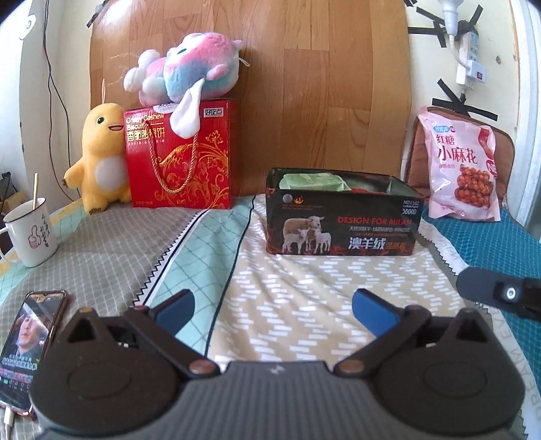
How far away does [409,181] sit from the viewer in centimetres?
51.5

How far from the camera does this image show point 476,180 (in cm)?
38.3

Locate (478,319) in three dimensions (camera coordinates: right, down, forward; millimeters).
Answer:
(76, 33, 68)

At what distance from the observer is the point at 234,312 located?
0.226 metres

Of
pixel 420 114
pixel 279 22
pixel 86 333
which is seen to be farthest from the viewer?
pixel 420 114

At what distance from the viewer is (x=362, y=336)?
7.72 inches

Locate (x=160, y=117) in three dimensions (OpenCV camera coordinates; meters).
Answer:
(-0.202, -0.200, 0.373)

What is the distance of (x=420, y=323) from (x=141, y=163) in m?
0.481

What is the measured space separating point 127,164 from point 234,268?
317 mm

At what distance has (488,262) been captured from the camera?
0.286 m

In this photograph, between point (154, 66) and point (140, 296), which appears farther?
point (154, 66)

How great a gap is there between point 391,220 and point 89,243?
1.423ft

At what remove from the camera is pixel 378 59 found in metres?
0.389

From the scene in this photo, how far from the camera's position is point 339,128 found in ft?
1.555

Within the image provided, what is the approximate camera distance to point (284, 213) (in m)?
0.291

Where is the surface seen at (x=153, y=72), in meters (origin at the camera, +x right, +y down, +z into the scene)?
(-0.218, -0.282, 0.339)

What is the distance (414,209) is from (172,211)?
14.98 inches

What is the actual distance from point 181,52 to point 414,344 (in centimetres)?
45.5

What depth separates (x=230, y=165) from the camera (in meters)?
0.419

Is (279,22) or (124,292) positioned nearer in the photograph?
(124,292)

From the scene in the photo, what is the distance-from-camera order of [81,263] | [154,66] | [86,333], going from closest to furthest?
[86,333]
[81,263]
[154,66]

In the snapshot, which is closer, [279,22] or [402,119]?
[279,22]

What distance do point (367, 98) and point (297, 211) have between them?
1.064 feet
